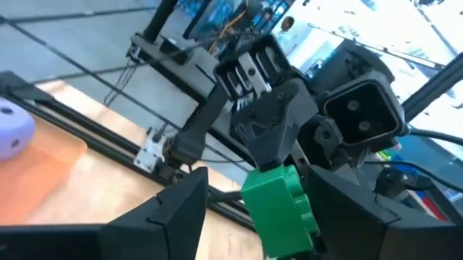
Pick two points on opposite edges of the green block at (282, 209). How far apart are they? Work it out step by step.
True size ≈ 2.5 cm
Opposite edges: (254, 221), (307, 199)
Size in pixels = sqrt((307 - 254)^2 + (221 - 199)^2) = 57 px
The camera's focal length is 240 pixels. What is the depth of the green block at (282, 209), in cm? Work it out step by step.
Distance from the camera = focal length * true size / size in pixels = 240 * 2.5 / 57 = 10.5 cm
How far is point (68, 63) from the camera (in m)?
2.062
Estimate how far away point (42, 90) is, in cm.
56.2
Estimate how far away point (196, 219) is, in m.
0.086
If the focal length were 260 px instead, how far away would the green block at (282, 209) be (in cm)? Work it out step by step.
Distance from the camera = focal length * true size / size in pixels = 260 * 2.5 / 57 = 11.4 cm
